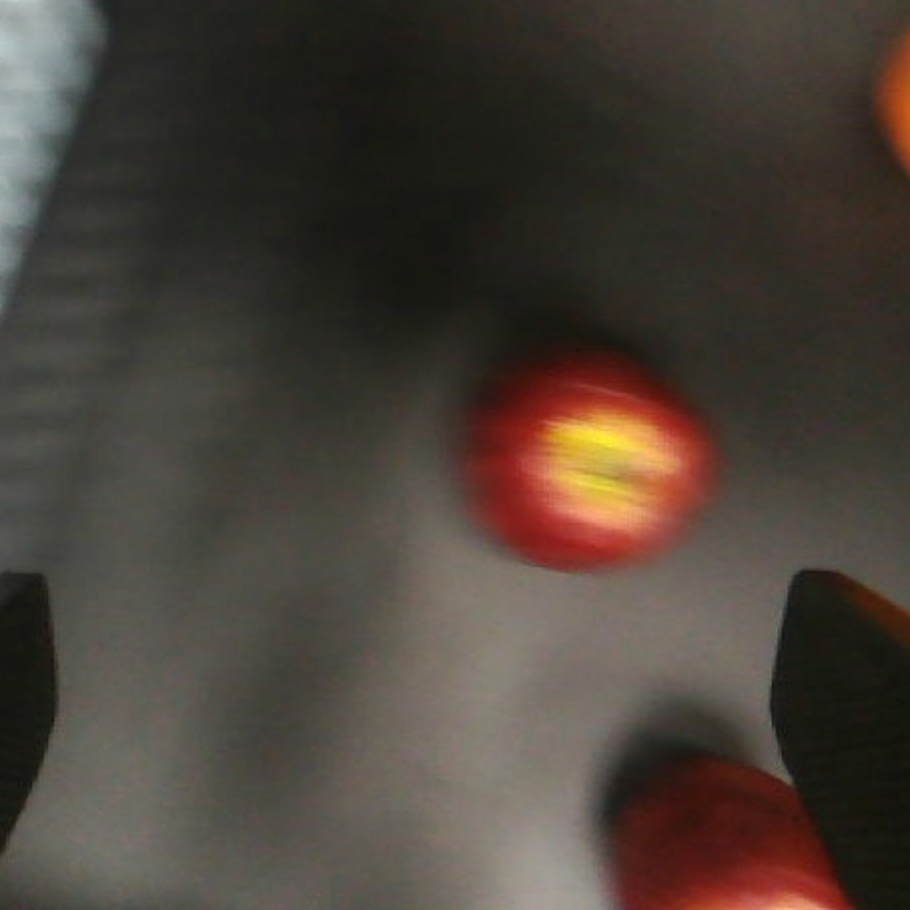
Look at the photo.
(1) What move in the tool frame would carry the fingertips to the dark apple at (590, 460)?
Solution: 5.2 cm to the right, 5.6 cm down, 17.2 cm forward
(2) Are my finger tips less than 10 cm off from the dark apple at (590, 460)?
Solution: no
